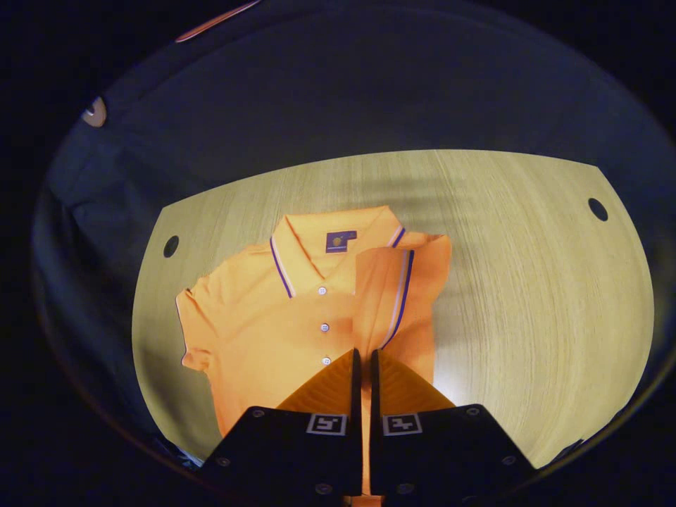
[request] I'd like to know the distance between the surface at x=427, y=158 and the surface at x=491, y=340. Roughly is fine. Say it as you would aloud.
[reply] Thirty-two centimetres.
[request] How far does the camera sit from the surface at x=427, y=158? Roughly is fine. Say it as you would aloud.
[reply] Thirty-two centimetres.
[request] From the surface at x=382, y=374, how far is the surface at x=346, y=99? Roughly is fine. Say it as you would aloud.
[reply] Thirty-three centimetres.
[request] Seen from the camera, which is farther off, the surface at x=515, y=351 or the surface at x=382, y=374?
[reply] The surface at x=515, y=351.
